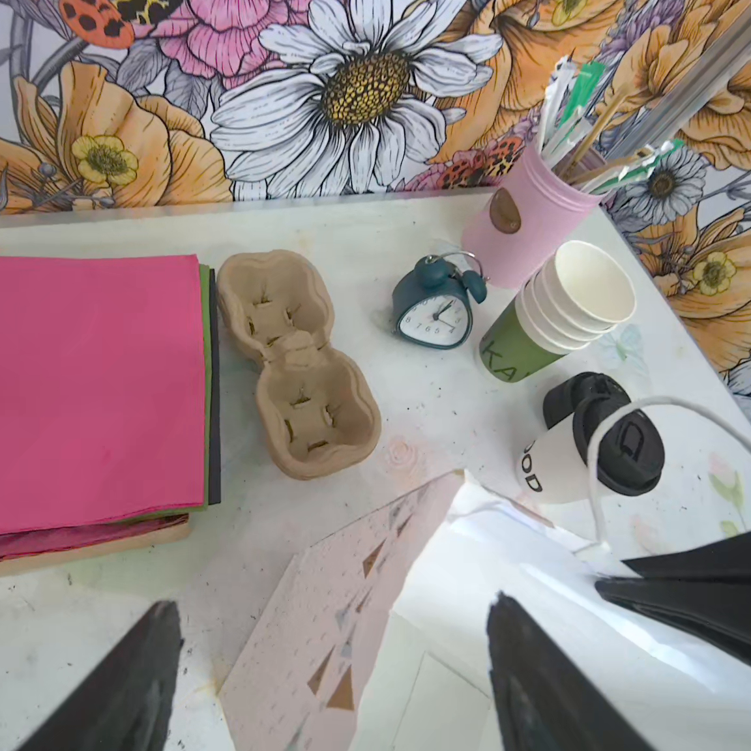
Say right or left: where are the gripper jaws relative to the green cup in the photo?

left

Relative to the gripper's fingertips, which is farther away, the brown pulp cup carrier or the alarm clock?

alarm clock

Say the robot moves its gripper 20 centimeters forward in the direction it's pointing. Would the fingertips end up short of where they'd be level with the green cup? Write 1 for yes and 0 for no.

1

